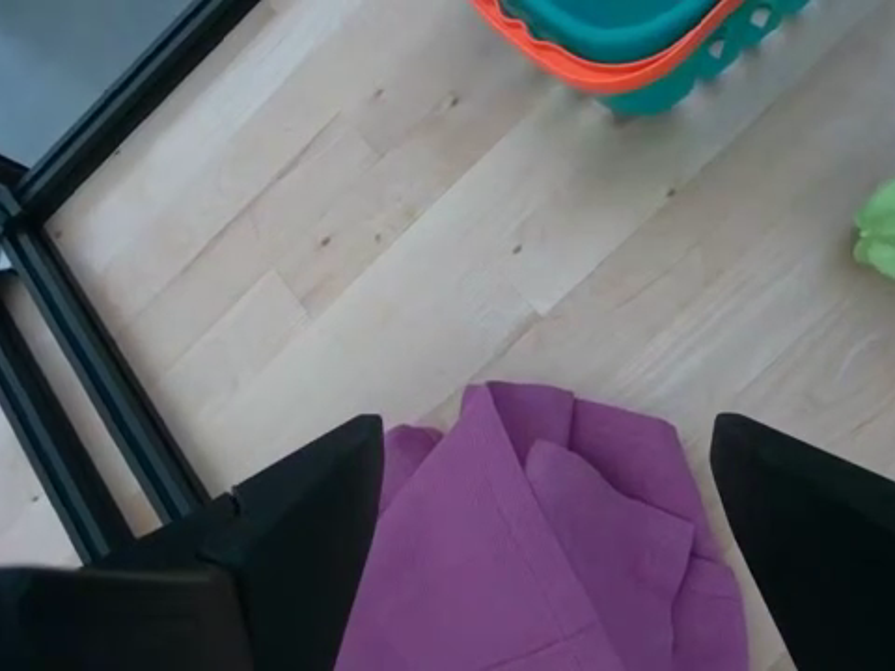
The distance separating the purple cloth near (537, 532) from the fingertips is 5.2 inches.
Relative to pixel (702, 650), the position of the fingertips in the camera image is higher.
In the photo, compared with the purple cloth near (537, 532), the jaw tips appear higher.
